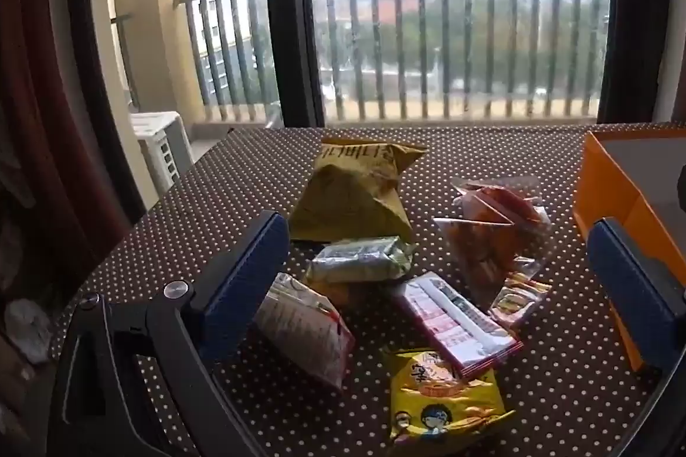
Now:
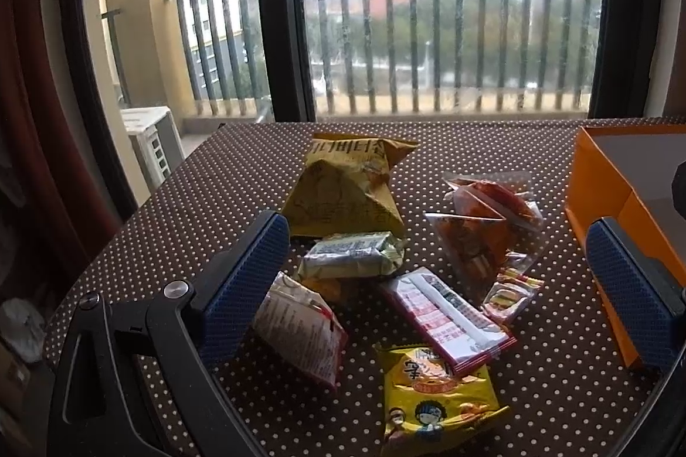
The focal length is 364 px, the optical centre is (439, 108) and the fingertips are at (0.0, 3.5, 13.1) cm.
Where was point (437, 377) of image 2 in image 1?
[443, 381]
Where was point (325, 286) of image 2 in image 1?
[334, 290]
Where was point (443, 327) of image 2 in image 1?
[450, 331]
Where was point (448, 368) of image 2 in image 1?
[454, 372]
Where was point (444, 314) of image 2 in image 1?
[452, 319]
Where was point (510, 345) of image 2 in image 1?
[517, 350]
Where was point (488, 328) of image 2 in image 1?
[495, 332]
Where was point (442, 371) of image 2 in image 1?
[449, 375]
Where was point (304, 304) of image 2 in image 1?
[312, 307]
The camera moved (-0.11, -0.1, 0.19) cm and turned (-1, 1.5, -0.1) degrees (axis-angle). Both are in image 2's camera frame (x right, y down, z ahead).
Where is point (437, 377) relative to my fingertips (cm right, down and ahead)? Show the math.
Same point in image 1: (443, 381)
Lens distortion: too large to triangulate
Depth: about 20.4 cm
Right of the camera: about -0.2 cm
Down from the camera: about 18.9 cm
From the fingertips = (right, down, depth) - fingertips = (-0.2, 18.9, 20.4) - (0.0, 3.5, 13.1) = (-0.2, 15.4, 7.3) cm
Between the fingers? no
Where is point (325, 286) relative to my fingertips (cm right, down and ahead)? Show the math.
Same point in image 1: (334, 290)
Lens distortion: too large to triangulate
Depth: about 28.5 cm
Right of the camera: about -10.1 cm
Down from the camera: about 15.8 cm
From the fingertips = (right, down, depth) - fingertips = (-10.1, 15.8, 28.5) - (0.0, 3.5, 13.1) = (-10.1, 12.3, 15.4) cm
Between the fingers? no
